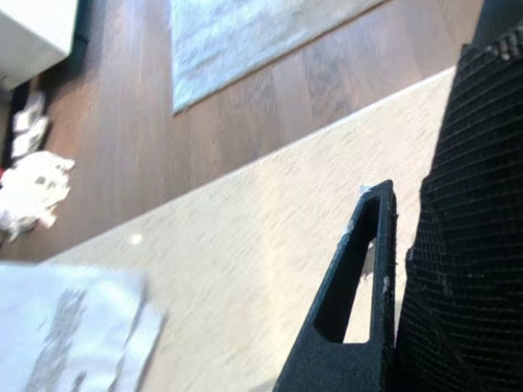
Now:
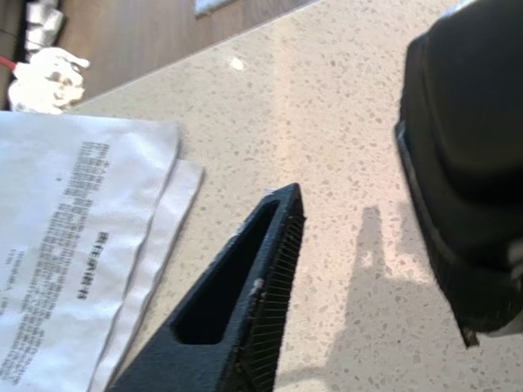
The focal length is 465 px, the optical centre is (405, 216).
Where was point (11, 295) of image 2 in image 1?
out of view
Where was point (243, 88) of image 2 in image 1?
[195, 240]
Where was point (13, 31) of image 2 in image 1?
[0, 141]
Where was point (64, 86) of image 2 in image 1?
[49, 188]
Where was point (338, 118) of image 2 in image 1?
[270, 266]
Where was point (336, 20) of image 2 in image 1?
[266, 181]
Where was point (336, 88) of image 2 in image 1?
[268, 240]
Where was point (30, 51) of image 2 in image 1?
[16, 158]
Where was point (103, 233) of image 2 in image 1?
[82, 372]
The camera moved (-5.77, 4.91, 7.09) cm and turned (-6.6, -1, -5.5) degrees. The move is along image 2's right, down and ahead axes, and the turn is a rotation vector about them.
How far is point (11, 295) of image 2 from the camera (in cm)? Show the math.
Match in image 1: out of view, so can't triangulate
Depth by eye ≈ 34.8 cm
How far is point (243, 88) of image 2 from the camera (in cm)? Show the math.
Match in image 1: (195, 240)
Lens distortion: small
Corrected for the turn = (195, 240) rotated by (6.6, 1, 5.5) degrees = (205, 167)
Parallax in y = 167 - 88 = 79 px
Pixels from centre = 167 - 216 = -49 px
Depth = (focal length * move down - pixels from centre * move ahead) / parallax = (465 * 4.91 - (-49) * 7.09) / 79 = (2283.15 - (-347.41)) / 79 = 2630.56 / 79 = 33.3 cm
